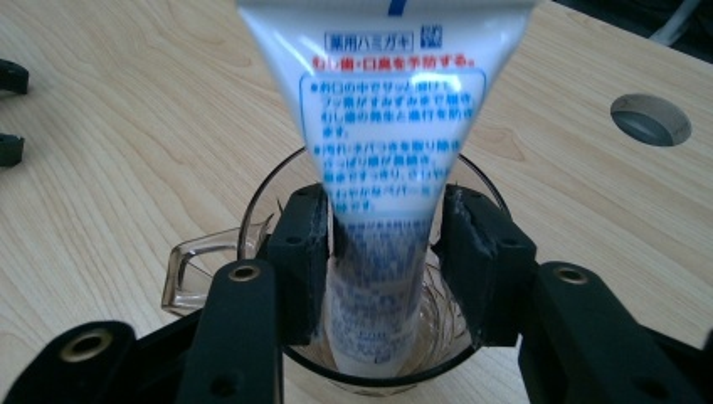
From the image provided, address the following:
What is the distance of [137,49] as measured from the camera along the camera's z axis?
0.315m

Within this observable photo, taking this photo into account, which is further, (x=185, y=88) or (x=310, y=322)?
(x=185, y=88)

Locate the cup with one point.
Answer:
(486, 180)

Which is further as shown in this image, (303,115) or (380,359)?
(380,359)

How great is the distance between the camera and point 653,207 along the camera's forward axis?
0.215 meters

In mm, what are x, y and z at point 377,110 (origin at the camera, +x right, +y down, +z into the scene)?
(4, -17, 70)

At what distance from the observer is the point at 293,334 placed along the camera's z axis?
78 mm

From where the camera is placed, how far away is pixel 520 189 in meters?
0.225

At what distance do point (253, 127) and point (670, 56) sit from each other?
32.3cm

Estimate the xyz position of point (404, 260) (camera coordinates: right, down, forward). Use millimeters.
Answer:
(11, 14, 86)

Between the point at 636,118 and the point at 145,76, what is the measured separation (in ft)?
1.241

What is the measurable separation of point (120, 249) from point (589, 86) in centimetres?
33.7

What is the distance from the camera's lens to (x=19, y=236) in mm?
223

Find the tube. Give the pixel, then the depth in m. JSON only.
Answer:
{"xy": [387, 127], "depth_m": 0.071}

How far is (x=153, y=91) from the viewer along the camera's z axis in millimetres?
286

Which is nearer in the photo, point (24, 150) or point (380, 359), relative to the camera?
point (380, 359)

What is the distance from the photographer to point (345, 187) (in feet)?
0.253

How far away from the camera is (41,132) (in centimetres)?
26.9

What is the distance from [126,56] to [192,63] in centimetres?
6.2
